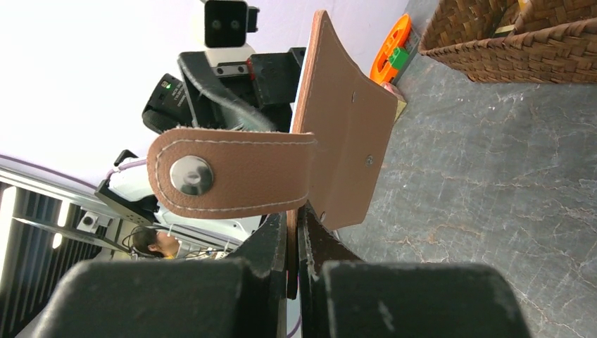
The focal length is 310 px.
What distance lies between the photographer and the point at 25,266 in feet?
8.608

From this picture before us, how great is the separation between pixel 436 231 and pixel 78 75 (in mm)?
870

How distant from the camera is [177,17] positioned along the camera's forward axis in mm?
730

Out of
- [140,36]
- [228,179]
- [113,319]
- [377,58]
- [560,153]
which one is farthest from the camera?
[140,36]

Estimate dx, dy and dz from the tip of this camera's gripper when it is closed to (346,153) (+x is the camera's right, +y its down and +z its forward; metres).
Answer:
(0.029, -0.026, 0.021)

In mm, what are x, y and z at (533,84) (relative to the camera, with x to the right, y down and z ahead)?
(215, -77, 274)

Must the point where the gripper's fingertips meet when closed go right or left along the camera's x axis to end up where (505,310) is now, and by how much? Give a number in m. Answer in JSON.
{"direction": "right", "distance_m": 0.023}

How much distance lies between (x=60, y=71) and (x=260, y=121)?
81.8 centimetres

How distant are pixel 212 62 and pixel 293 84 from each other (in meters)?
0.077

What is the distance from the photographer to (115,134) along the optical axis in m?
0.815

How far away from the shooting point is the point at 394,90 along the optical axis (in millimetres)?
550

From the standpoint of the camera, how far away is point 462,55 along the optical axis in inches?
11.27

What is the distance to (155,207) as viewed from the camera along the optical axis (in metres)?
0.553

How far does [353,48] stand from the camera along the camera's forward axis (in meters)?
0.784

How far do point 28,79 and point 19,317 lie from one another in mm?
2998

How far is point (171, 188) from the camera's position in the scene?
7.5cm

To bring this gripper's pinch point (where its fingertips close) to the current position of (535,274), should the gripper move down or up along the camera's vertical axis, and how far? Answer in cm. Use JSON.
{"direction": "down", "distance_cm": 5.7}

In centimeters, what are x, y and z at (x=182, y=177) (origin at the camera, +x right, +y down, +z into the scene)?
(-2.8, 0.2, 7.5)

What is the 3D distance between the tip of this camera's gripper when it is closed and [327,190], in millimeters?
20

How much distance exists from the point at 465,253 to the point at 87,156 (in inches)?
36.41

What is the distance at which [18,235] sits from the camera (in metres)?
2.494

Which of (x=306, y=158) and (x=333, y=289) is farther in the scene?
(x=306, y=158)

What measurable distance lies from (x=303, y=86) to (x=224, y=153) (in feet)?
0.158

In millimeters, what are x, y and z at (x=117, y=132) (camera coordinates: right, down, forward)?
(-484, -100, 814)

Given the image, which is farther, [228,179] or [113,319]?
[228,179]

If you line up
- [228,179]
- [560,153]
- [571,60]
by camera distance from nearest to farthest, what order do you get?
[228,179], [571,60], [560,153]

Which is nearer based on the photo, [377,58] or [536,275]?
[536,275]
